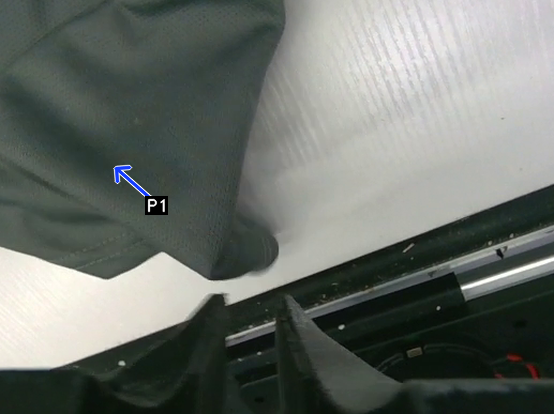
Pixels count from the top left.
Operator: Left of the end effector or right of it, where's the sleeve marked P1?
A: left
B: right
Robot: A
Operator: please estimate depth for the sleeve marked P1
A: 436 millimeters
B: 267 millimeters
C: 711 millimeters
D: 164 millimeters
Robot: D
